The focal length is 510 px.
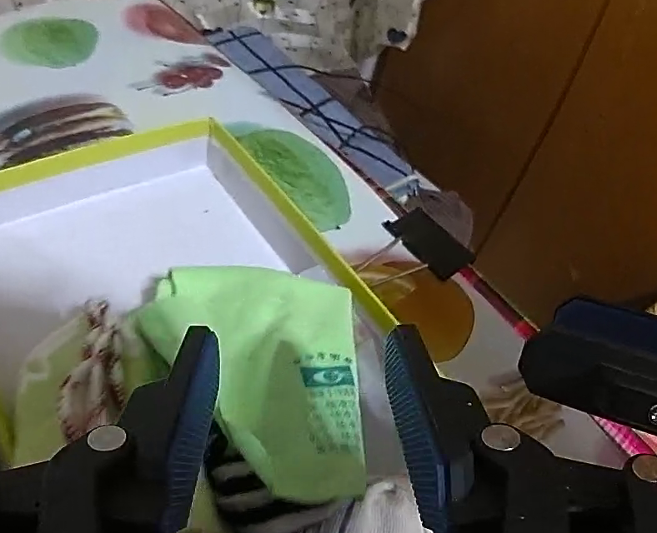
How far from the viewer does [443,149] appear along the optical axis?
3.342 ft

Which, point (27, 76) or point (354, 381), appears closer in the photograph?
point (354, 381)

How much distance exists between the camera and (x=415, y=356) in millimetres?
108

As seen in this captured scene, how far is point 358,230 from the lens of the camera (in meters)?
0.29

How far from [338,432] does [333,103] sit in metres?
0.60

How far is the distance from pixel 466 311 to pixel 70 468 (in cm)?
22.7

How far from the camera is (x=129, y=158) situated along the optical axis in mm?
252

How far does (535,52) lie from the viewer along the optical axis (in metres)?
0.78

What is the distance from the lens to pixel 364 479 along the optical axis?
135 millimetres

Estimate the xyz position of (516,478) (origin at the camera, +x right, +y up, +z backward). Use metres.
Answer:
(0.029, -0.034, -0.072)

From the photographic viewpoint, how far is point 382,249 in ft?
0.93

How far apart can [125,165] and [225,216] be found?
2.39 inches

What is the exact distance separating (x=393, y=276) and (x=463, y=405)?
18.1 cm

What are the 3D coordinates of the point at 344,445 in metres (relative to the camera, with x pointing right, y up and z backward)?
(0.005, -0.053, -0.144)

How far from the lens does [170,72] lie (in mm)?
346

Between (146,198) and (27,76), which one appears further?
(27,76)

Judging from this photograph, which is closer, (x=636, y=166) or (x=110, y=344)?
(x=110, y=344)
